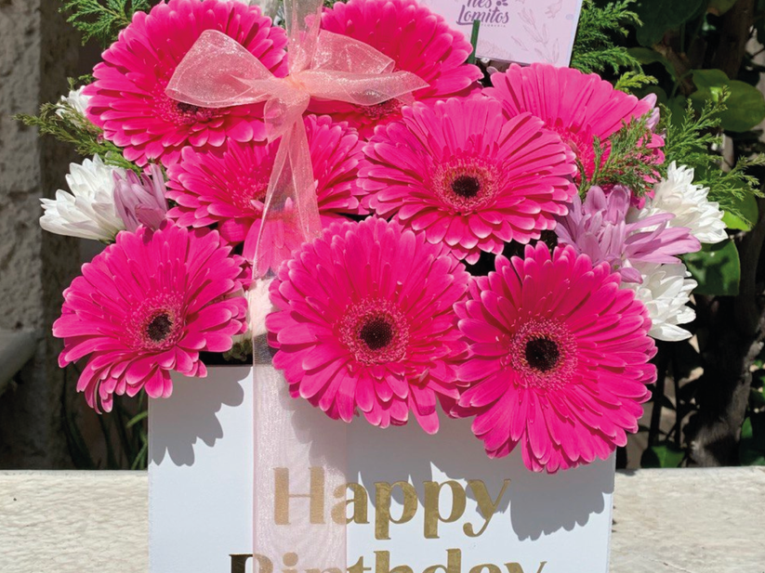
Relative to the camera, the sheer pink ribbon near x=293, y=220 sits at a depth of 73.2cm.
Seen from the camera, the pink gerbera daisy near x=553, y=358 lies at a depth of 71.4cm.
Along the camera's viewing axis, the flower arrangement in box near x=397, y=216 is 71.7cm out.
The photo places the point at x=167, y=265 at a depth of 71.0cm.
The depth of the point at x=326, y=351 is 70.0cm.
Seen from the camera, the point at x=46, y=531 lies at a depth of 98.4cm.
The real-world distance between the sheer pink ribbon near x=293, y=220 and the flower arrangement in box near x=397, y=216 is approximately 5.0cm.
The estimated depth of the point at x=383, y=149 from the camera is 72.4cm.
